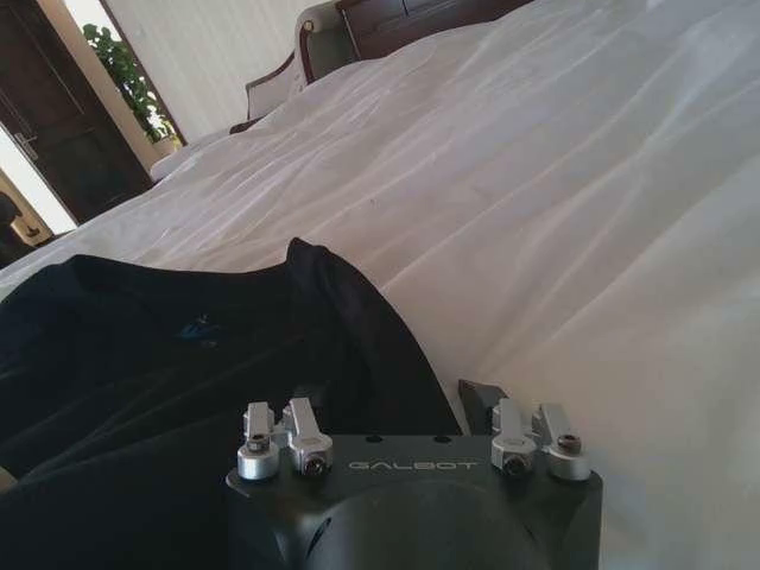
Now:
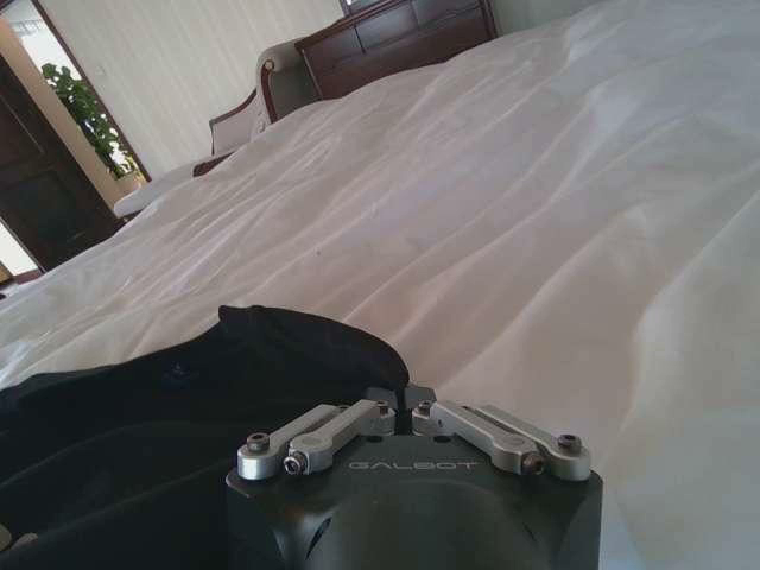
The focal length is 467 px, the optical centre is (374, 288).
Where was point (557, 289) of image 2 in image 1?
[674, 239]
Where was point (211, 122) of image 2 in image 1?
[248, 86]
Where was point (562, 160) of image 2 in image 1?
[659, 103]
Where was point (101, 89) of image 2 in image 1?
[140, 51]
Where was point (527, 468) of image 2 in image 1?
on the gripper
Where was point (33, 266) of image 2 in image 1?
[74, 226]
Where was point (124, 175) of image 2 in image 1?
[160, 139]
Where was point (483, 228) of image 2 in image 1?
[567, 176]
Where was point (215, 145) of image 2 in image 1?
[251, 109]
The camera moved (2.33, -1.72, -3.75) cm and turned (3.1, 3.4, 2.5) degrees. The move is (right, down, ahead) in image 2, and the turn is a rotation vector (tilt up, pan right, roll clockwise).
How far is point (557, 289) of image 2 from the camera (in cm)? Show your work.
In image 1: (674, 239)
Lens distortion: small
Corrected for the turn = (674, 239) rotated by (-3.1, -3.4, -2.5) degrees = (633, 254)
Shift in x = 633 − 557 = 76 px
Pixels from centre = 633 − 374 = 259 px
Depth = (focal length × move right − pixels from centre × move ahead) ÷ shift = (467 × 2.33 − 259 × (-3.75)) ÷ 76 = (1088.11 − (-971.25)) ÷ 76 = 2059.36 ÷ 76 = 27.1 cm
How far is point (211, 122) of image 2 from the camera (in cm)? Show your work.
In image 1: (248, 86)
Lens distortion: small
Corrected for the turn = (248, 86) rotated by (-3.1, -3.4, -2.5) degrees = (213, 118)
Shift in y = 118 − 122 = -4 px, too small to triangulate
Depth by eye ≈ 367.4 cm
